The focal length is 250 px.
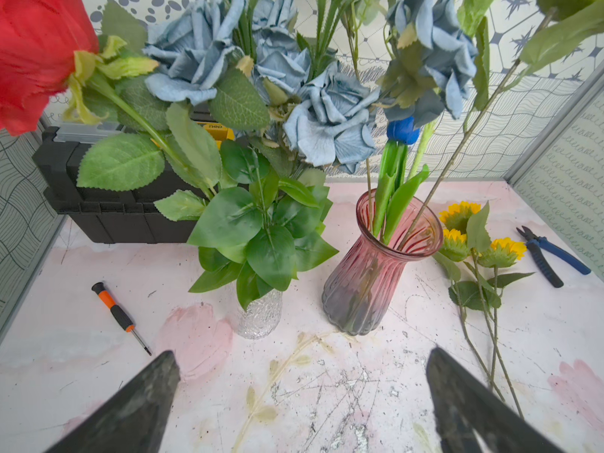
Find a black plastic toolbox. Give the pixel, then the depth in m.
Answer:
(102, 211), 0.381 m

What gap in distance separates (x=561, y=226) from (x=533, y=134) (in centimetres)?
25.0

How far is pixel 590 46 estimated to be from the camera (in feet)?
1.785

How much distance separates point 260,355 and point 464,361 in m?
0.329

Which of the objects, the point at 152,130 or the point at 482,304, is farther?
the point at 482,304

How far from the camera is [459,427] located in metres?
0.083

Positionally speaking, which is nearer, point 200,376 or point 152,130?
point 152,130

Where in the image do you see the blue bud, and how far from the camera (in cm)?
[401, 129], 25.4 cm

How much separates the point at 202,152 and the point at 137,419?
5.27 inches

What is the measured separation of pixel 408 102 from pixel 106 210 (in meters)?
0.425

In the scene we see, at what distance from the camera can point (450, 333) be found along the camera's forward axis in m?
0.443

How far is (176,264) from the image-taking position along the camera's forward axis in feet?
1.485

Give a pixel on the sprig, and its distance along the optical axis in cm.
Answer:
(459, 214), 53.8 cm

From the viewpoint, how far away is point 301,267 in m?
0.254

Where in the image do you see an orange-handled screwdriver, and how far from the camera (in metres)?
[118, 310], 0.383 metres

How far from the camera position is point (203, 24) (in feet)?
0.481

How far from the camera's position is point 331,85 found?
0.214 m

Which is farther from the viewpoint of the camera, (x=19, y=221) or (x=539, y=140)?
(x=539, y=140)

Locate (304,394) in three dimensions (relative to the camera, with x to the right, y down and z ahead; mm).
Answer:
(4, 218, 359)

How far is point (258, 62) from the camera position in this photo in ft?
0.612

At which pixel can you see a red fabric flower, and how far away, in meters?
(11,59), 0.101 meters

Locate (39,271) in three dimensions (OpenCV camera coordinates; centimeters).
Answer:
(-42.5, 6.8, 41.4)
